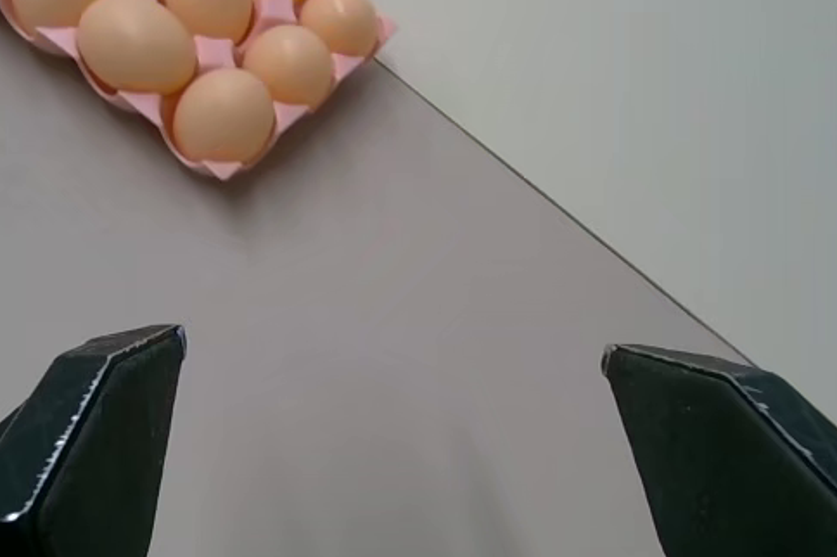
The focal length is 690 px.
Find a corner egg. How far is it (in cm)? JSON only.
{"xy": [291, 57], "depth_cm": 29.8}
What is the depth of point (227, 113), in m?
0.278
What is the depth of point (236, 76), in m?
0.283
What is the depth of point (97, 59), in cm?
28.0
